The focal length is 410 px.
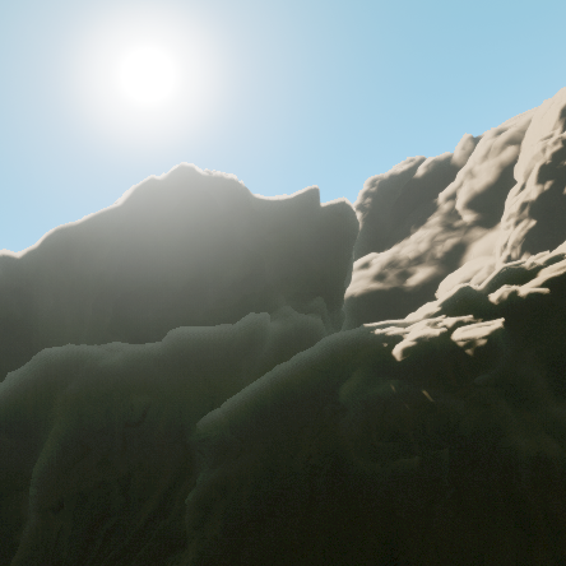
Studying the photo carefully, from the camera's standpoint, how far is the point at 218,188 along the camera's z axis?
45794mm

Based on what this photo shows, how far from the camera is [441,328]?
1765 cm

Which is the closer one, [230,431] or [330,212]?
[230,431]

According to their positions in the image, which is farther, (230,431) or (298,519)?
(230,431)

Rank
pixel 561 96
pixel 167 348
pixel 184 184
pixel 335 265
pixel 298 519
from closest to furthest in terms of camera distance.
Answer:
pixel 298 519 → pixel 167 348 → pixel 184 184 → pixel 335 265 → pixel 561 96

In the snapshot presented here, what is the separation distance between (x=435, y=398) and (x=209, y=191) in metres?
36.1

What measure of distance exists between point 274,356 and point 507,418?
17.2m

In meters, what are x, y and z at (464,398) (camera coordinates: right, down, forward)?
(6.54, 4.15, 14.84)

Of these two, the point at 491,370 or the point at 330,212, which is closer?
the point at 491,370

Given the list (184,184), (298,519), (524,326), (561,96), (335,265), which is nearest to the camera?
(298,519)

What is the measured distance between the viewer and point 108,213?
40655mm

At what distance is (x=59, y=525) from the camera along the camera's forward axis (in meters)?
16.6

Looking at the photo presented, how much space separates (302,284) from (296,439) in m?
31.1

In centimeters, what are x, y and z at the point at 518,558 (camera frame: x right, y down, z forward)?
(653, 767, 1153)

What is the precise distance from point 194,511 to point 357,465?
21.9 ft

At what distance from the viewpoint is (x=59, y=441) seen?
55.8 ft

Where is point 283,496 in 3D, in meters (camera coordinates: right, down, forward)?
(0.01, 8.27, 15.95)

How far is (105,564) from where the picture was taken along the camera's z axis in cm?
1672

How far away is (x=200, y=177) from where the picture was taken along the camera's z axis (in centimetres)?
4451

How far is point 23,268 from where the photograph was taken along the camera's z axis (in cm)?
4153

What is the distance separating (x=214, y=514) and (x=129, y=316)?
75.5ft

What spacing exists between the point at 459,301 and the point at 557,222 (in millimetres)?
51025

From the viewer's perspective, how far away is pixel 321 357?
750 inches
